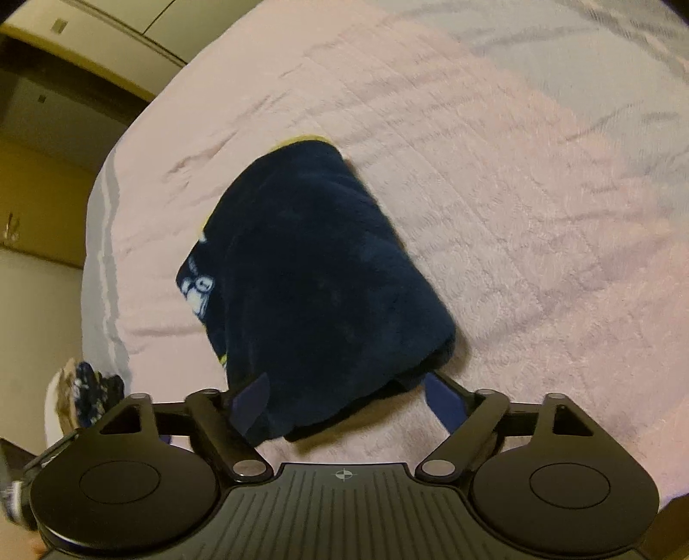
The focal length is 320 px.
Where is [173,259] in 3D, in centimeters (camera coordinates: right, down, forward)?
(-29.6, -7.4, 54.2)

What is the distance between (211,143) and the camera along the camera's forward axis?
529 millimetres

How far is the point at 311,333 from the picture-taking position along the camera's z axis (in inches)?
11.07

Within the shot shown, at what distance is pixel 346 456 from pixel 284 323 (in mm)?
148

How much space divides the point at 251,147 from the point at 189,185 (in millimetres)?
171

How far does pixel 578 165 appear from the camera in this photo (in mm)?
217

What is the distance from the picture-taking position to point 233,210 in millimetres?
343

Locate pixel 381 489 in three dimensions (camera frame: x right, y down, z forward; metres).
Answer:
(0.009, 0.036, 0.053)

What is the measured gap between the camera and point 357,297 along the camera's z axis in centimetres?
26.8

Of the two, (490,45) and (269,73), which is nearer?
(490,45)

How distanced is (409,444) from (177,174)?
0.648 meters

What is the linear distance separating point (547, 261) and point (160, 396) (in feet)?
2.024

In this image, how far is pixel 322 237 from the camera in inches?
11.28

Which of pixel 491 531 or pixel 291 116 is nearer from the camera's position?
pixel 491 531

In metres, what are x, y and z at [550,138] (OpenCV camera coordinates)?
(0.215, -0.160, 0.234)

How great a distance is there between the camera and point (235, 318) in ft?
1.053

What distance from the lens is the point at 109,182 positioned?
842 mm

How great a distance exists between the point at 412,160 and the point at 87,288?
1030 mm

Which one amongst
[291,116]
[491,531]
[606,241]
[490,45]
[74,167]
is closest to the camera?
[491,531]

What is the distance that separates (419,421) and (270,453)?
0.188 metres

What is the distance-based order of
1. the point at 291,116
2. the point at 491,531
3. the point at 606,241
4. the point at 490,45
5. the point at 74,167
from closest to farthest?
1. the point at 491,531
2. the point at 606,241
3. the point at 490,45
4. the point at 291,116
5. the point at 74,167

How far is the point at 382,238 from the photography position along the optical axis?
0.918ft

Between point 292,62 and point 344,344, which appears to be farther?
point 292,62
